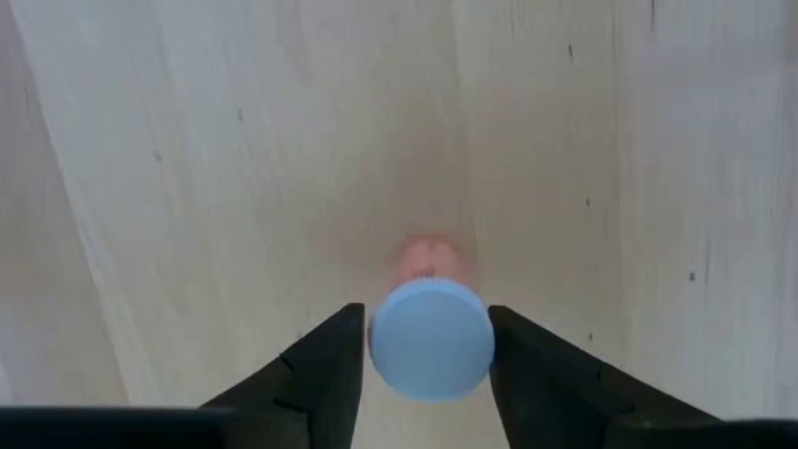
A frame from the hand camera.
Operator: How far away does the small pink bottle sit from the point where this was shot, in cm?
Robot: 9.1 centimeters.
